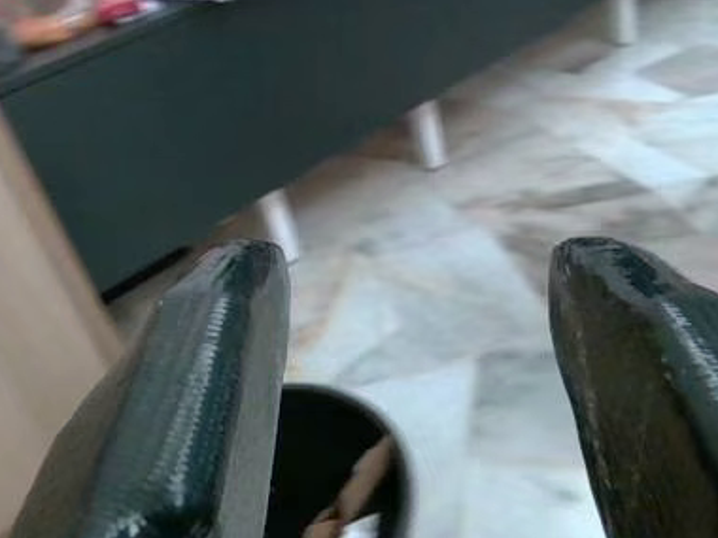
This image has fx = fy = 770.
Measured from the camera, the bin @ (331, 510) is 65.8 cm away.
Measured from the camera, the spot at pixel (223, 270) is 8.2 cm away.
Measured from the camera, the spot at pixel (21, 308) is 89.8 cm away.
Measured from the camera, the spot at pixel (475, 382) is 111.8 cm away.
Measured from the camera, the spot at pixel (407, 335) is 122.7 cm away.
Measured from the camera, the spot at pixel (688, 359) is 6.8 cm away.
